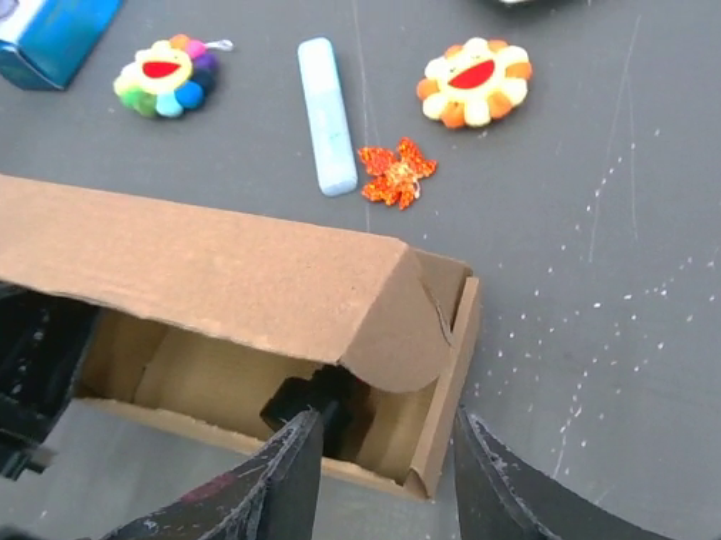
The smiley flower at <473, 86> is where the box at <225, 302> needs to go. Does it have to move closer to the camera or farther from the camera?
farther
Which vertical direction in the frame gets the smiley flower over to the box at <225, 302>?
down
In the wrist camera image, does the smiley flower need to be moved right or left to be at the box at <225, 302>?
left
